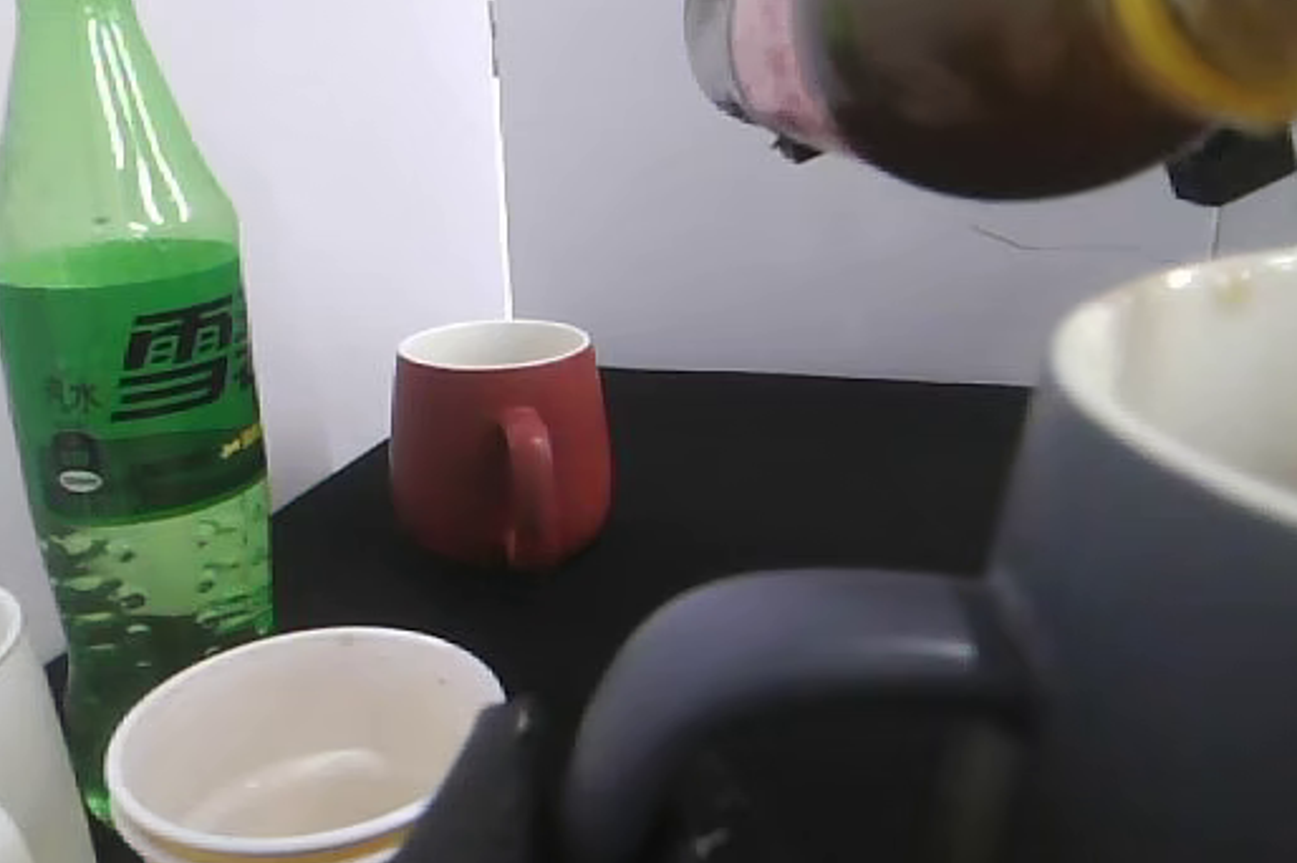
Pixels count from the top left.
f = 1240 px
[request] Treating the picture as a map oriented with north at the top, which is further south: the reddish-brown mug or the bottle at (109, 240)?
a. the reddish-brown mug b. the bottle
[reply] a
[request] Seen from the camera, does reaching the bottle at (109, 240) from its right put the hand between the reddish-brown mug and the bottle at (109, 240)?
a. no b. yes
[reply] b
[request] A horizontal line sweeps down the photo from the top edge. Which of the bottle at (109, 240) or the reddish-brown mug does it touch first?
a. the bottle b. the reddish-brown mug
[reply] a
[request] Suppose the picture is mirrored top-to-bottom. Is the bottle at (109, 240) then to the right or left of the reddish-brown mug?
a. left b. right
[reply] a
